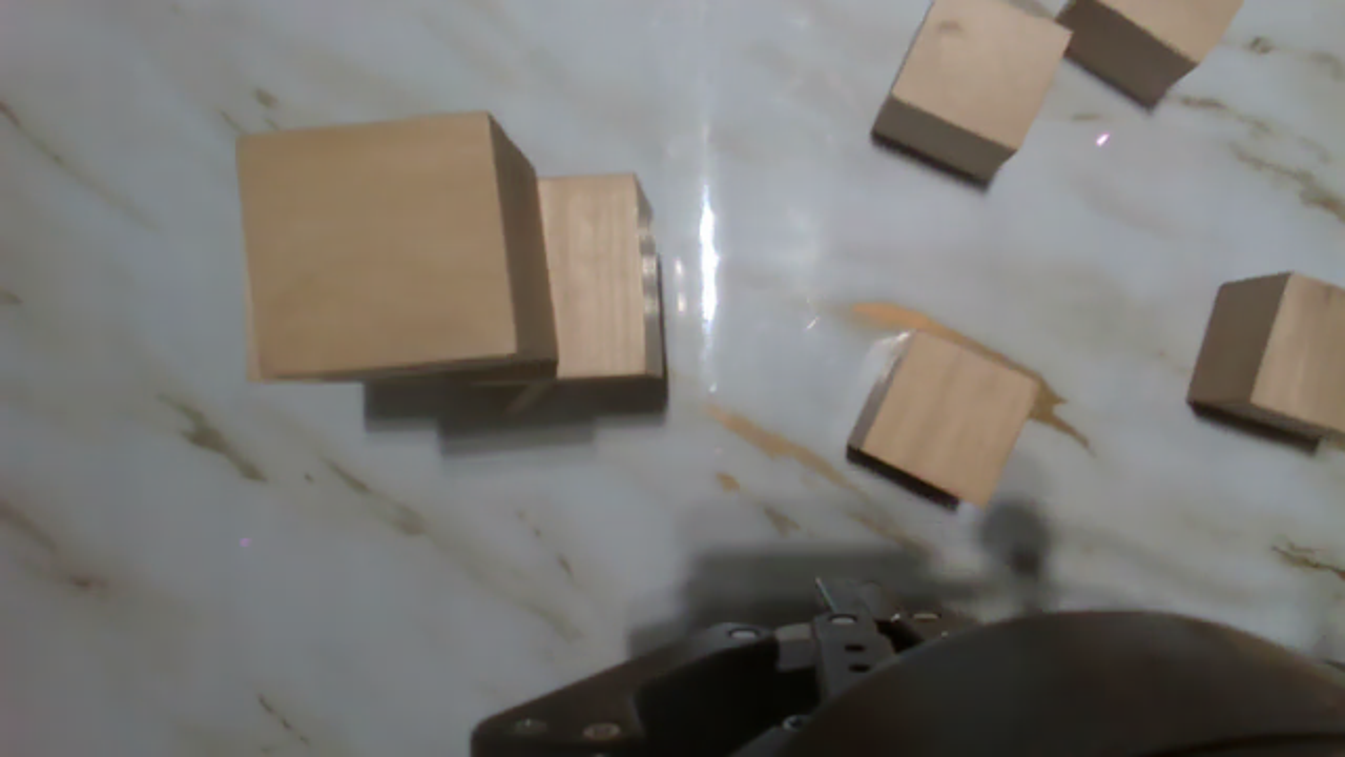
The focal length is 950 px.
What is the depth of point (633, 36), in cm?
39.7
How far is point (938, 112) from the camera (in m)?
0.343
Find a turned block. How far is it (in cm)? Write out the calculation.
Pixel: (950, 402)
Edge pixels: (916, 477), (973, 351)
Apparent size = √((973 - 916)² + (477 - 351)²) = 138 px
Actual size ≈ 5.0 cm
Distance from the camera = focal length · actual size / apparent size = 950 · 5.0 / 138 = 34.4 cm
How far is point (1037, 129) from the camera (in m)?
0.390
